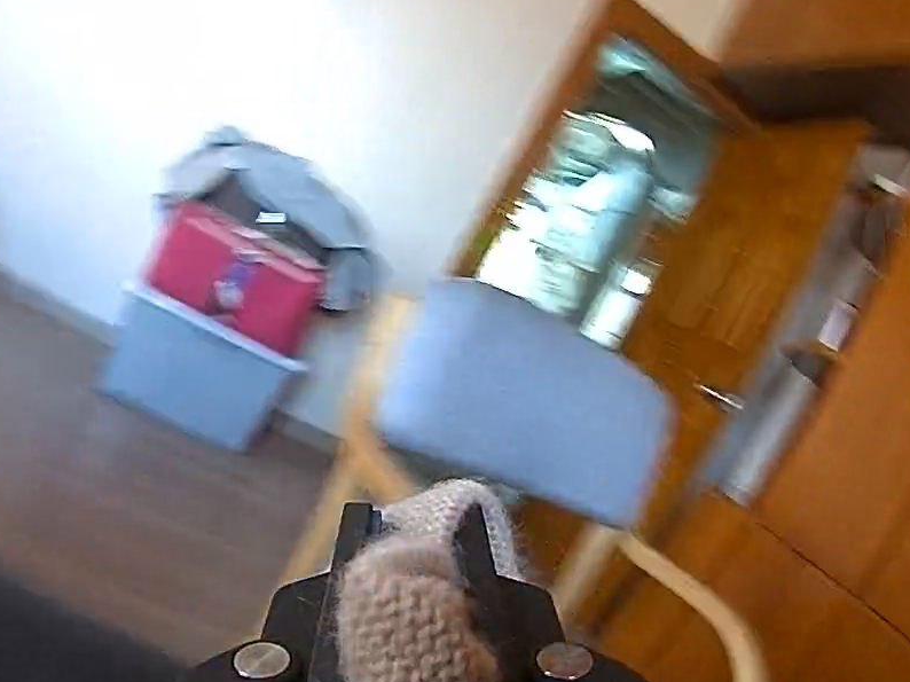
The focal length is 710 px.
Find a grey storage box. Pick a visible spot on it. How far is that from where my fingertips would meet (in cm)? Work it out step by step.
Where the fingertips would meet: at (408, 517), depth ≈ 13.1 cm
Grey storage box: at (186, 367), depth ≈ 201.5 cm
Forward = object depth - fingertip depth = 201.5 - 13.1 = 188.4 cm
Right of the fingertips ≈ -66.0 cm
Down from the fingertips ≈ 6.4 cm
Straight-line distance = sqrt(forward^2 + right^2 + down^2) = sqrt(188.4^2 + (-66.0)^2 + 6.4^2) = 199.7 cm
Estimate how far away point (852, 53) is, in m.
1.770
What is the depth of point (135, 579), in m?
1.262
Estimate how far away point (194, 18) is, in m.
2.113
